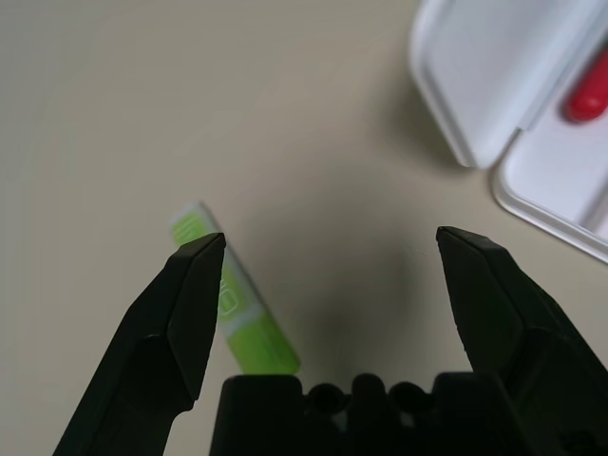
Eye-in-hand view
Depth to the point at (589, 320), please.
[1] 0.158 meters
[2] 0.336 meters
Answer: 1
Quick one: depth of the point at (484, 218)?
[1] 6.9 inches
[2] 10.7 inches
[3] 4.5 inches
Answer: 1
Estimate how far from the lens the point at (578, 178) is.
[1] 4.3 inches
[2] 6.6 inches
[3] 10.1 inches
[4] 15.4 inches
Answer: 2
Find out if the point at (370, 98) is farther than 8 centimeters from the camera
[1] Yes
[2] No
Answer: 1
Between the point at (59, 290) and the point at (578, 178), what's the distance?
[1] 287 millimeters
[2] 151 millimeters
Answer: 1
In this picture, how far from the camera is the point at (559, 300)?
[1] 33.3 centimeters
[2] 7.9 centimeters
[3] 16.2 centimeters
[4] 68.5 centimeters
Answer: 3
